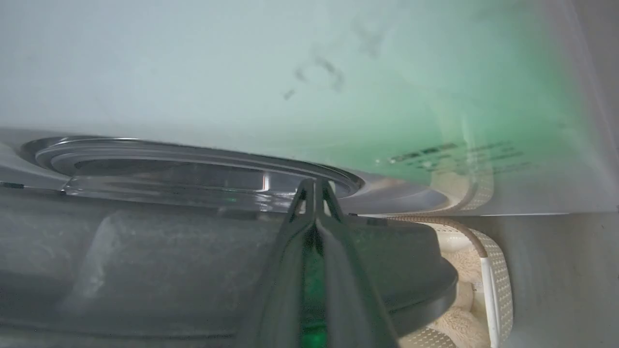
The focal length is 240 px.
Input: Depth of the spot at pixel <462, 320> from the viewer (mm)? Answer in JSON.
Output: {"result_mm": 380}
Input: I want to know how far the spot at pixel <508, 244> is from the camera. (Unit: mm) Answer in JSON.
Output: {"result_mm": 421}
Input: Need depth of the spot at pixel <511, 250> from the camera. (Unit: mm) Answer in JSON.
Output: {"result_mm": 417}
Input: What's the distance to the spot at pixel <533, 234> from the camera position (mm)? Answer in JSON.
Output: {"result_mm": 397}
Input: What's the depth of the spot at pixel <550, 268> in this frame (mm)? Answer in JSON.
Output: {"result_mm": 373}
Input: How far are the spot at pixel <511, 250> and the spot at pixel <480, 321> from each other (mm)? Answer in JSON.
Output: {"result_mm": 142}
Input: What's the camera depth reading for the spot at pixel <480, 321> (mm)? Answer in JSON.
Output: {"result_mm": 372}
